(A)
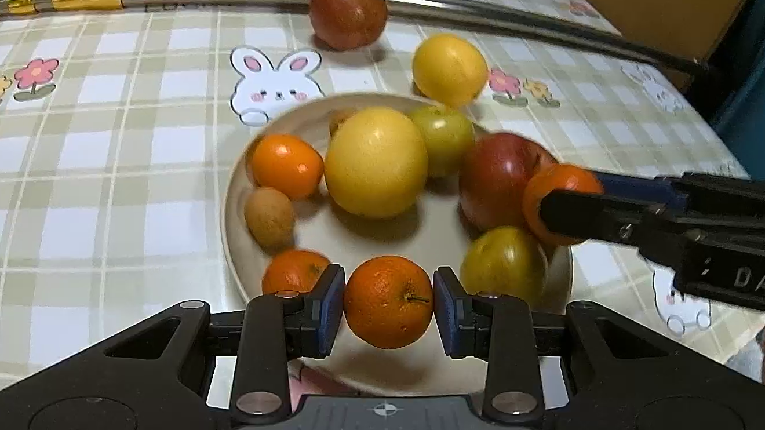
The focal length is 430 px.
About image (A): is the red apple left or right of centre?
right
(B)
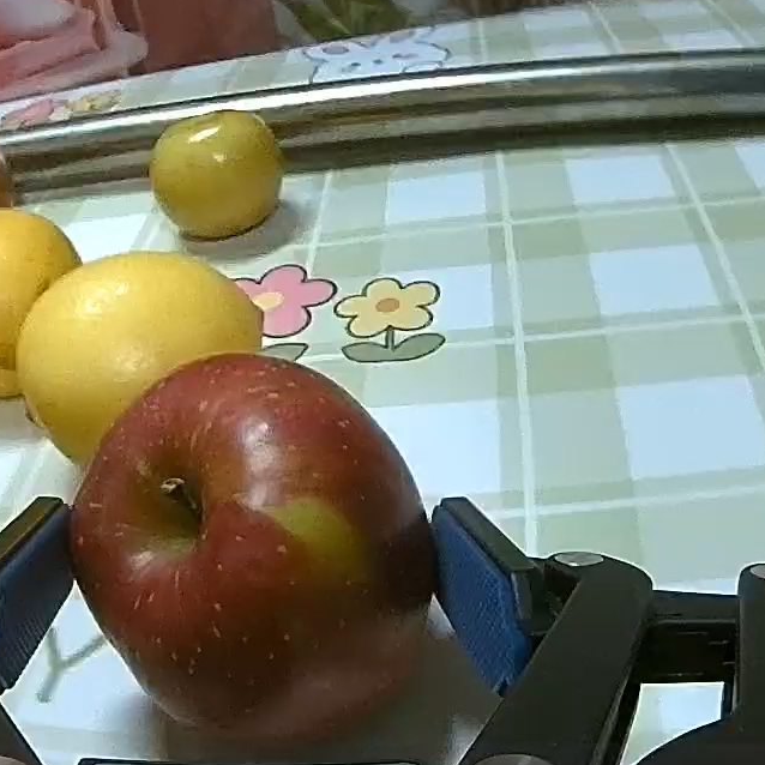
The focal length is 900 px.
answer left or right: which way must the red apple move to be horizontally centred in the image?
right
